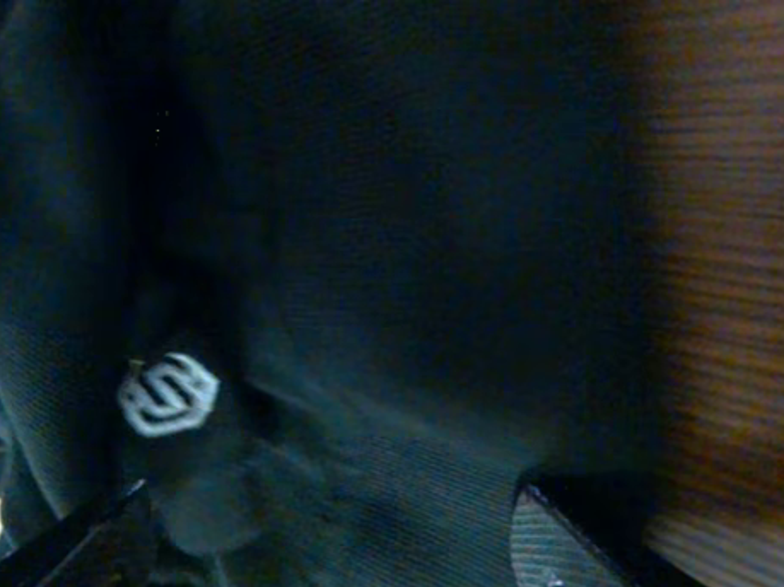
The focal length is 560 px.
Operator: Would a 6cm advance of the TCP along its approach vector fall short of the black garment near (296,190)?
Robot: Nope
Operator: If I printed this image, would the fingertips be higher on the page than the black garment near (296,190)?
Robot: Nope
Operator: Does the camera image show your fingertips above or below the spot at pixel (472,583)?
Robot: Above
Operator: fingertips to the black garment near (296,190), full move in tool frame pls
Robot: 0.7cm to the left; 4.9cm up; 2.7cm forward
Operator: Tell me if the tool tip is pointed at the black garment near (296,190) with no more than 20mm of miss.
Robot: Nope
